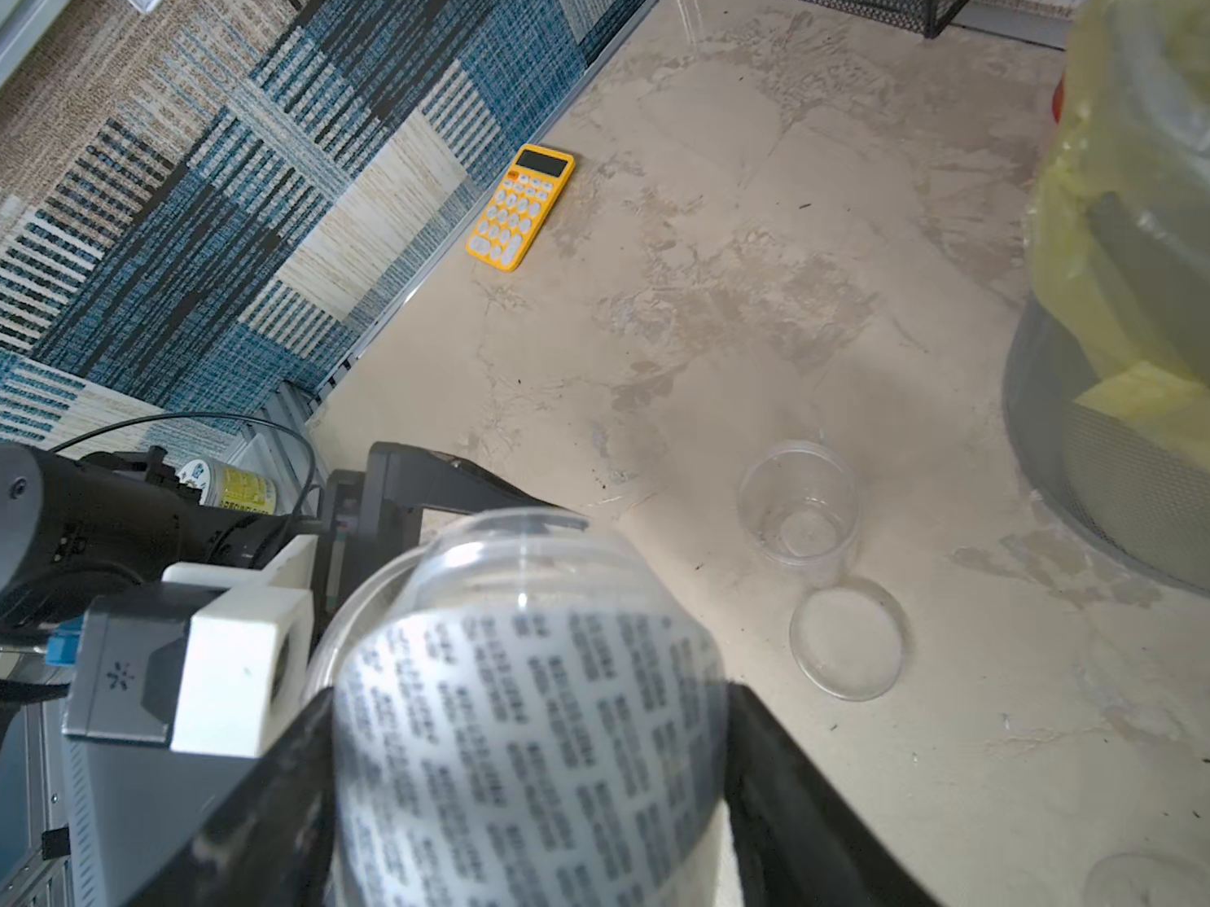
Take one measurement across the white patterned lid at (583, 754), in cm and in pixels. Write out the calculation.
True size ≈ 6.0 cm
Opposite edges: (336, 756), (723, 754)
Apparent size = √((723 - 336)² + (756 - 754)²) = 387 px
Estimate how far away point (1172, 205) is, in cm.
15.2
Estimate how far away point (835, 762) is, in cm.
34.8
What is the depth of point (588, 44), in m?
0.722
